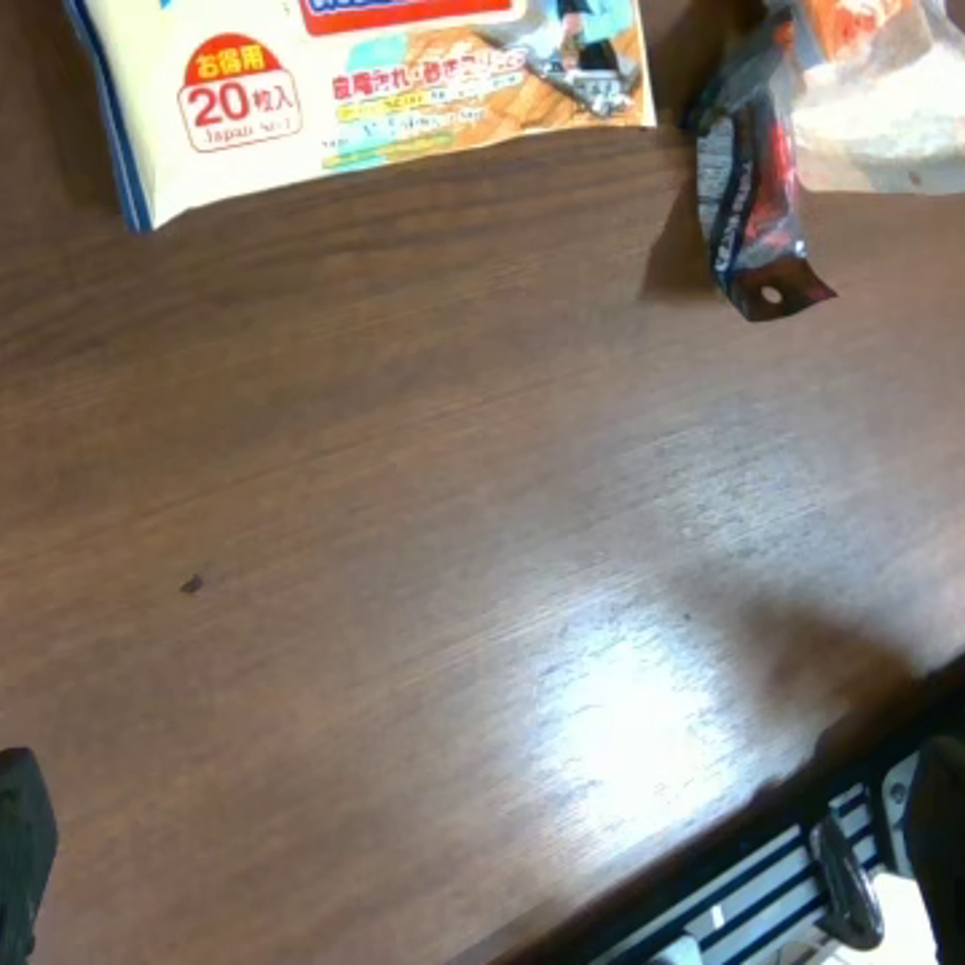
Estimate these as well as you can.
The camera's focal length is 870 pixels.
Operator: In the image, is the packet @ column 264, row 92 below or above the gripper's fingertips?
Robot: above
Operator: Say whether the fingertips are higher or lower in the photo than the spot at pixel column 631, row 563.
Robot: lower
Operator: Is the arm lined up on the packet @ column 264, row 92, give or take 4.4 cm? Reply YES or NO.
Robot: NO
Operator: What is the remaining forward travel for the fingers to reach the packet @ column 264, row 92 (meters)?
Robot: 0.250 m
